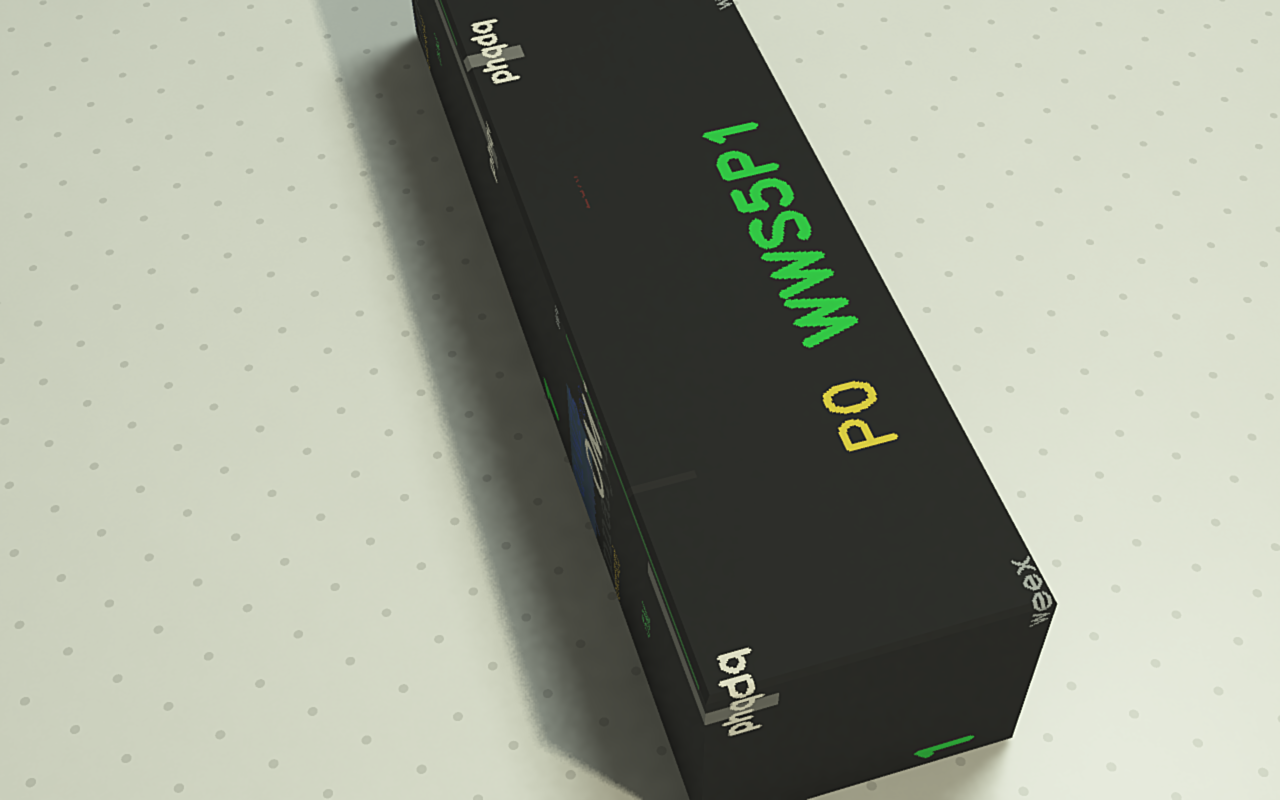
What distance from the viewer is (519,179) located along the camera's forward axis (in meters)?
0.282

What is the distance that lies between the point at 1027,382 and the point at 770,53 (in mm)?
97

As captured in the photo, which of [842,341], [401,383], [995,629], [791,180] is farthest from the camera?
[401,383]

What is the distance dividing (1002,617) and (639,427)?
58mm

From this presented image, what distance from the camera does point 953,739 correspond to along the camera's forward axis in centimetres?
25.7

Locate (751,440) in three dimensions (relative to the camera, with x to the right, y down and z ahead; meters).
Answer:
(0.016, 0.006, 0.249)

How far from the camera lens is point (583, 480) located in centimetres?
28.5

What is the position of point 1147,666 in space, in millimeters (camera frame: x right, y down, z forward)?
(79, 42, 272)

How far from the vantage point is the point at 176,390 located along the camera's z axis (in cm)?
30.8

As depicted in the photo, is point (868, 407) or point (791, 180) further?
point (791, 180)

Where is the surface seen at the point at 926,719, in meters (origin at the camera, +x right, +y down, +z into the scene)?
(0.041, 0.046, 0.249)

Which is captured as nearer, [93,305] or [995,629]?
[995,629]

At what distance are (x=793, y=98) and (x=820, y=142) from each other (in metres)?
0.014

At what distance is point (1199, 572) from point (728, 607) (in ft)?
0.307

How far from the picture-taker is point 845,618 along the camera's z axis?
23.1cm

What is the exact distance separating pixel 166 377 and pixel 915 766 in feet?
0.483

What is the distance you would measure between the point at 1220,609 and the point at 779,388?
84 mm

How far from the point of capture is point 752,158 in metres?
0.285

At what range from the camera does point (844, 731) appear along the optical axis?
24.3 centimetres

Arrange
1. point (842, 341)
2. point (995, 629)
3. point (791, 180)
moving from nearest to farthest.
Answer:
point (995, 629), point (842, 341), point (791, 180)

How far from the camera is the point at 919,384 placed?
0.837 ft

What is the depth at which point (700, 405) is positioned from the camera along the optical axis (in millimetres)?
253
